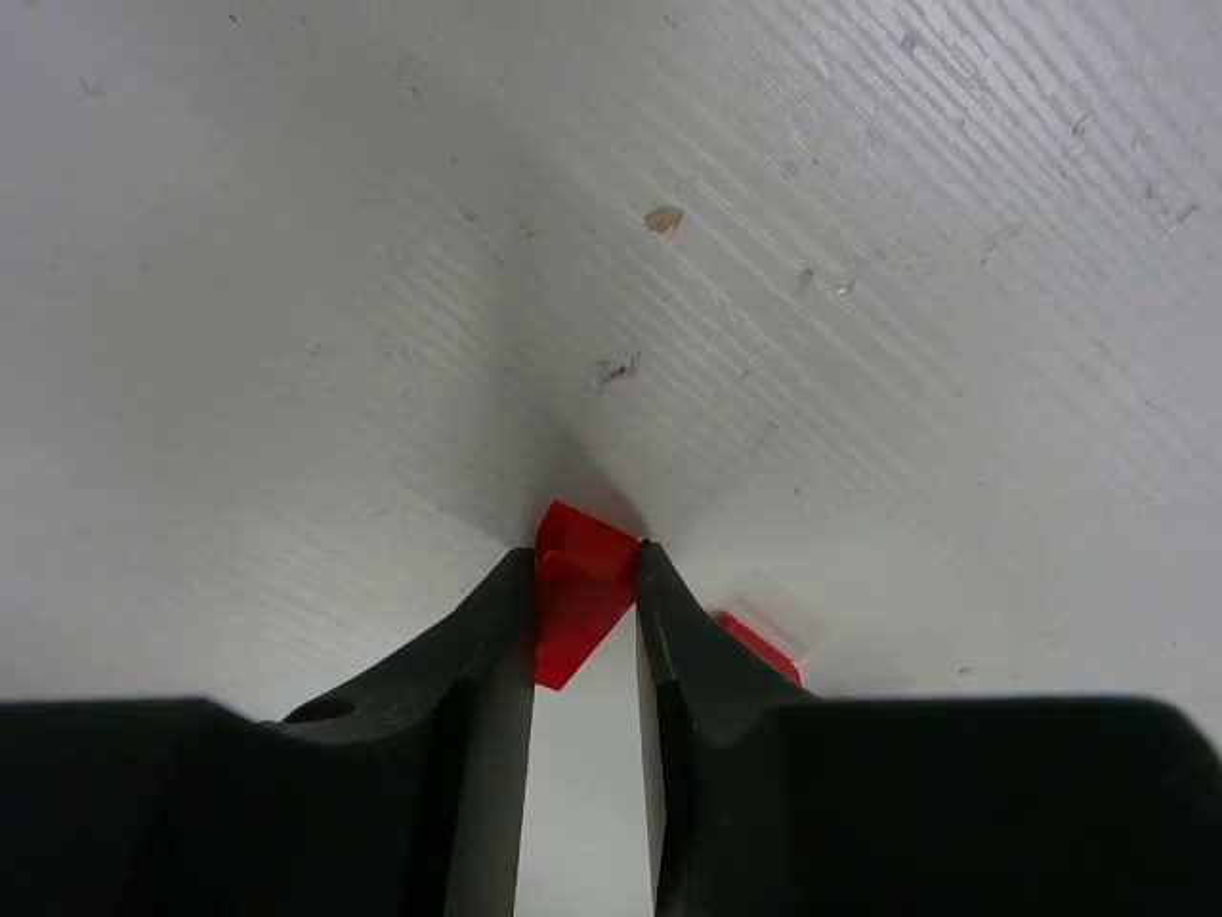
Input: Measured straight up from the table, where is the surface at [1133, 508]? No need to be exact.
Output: 0 millimetres
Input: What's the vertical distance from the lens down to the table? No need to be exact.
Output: 116 millimetres
